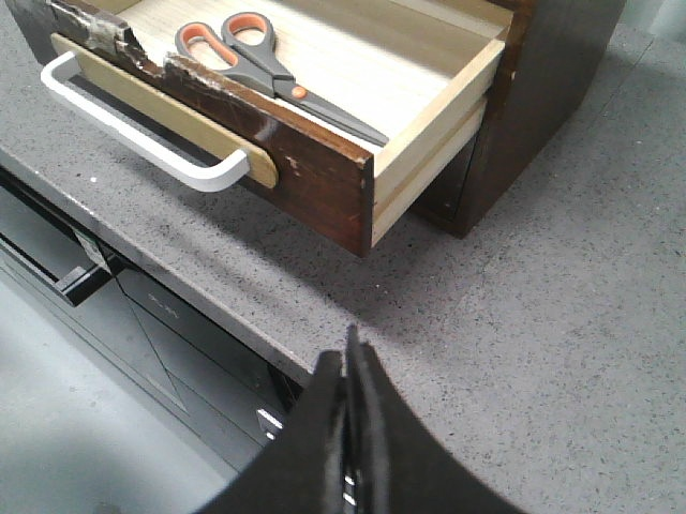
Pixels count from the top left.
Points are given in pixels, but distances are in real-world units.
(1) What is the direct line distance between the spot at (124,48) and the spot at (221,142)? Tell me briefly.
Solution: Approximately 8.1 cm.
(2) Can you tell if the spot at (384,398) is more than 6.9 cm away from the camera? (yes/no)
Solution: yes
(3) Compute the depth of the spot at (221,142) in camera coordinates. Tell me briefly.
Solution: 30.8 cm.
